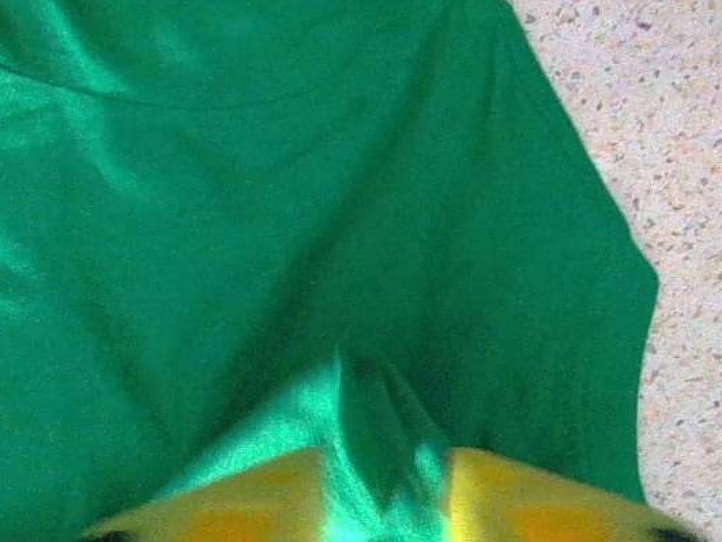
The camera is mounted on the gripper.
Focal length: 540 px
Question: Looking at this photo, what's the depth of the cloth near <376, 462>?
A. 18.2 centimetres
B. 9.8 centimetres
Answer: A

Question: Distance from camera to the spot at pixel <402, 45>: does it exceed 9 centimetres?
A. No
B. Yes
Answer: B

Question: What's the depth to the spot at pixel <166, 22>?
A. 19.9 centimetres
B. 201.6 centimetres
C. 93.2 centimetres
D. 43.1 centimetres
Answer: A

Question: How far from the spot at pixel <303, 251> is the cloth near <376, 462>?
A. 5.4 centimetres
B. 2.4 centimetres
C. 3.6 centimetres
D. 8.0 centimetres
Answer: D

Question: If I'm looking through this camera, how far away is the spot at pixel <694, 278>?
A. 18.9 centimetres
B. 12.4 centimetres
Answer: A

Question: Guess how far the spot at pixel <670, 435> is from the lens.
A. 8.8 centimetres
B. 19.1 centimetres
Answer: B

